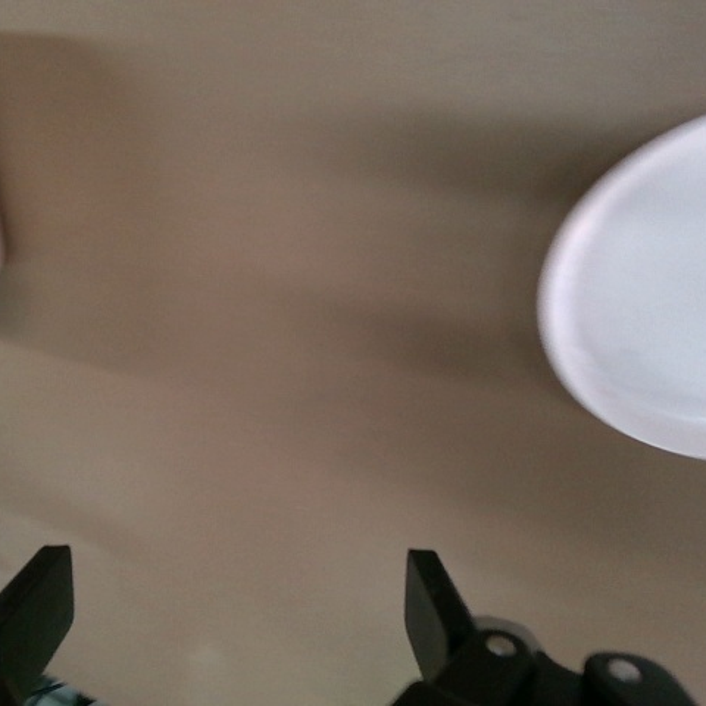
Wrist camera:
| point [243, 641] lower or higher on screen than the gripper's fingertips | Lower |
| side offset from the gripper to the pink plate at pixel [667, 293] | Right by 21.8 cm |
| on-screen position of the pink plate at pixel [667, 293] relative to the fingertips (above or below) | Above |
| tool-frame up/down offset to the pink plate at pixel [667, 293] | Up by 7.6 cm |
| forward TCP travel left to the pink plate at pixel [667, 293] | 14.6 cm |
